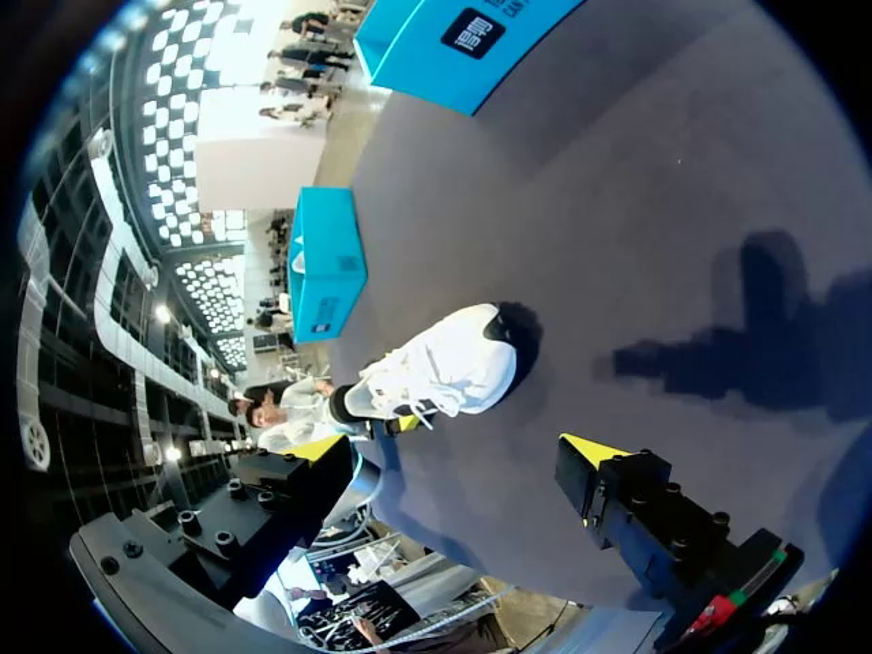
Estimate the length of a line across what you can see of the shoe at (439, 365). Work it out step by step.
Real size ≈ 9.0 cm
Opposite edges: (423, 333), (463, 412)
Apparent size = √((463 − 423)² + (412 − 333)²) = 89 px
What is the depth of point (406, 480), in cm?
58.0
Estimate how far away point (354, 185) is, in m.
0.65
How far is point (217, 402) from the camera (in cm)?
556.2
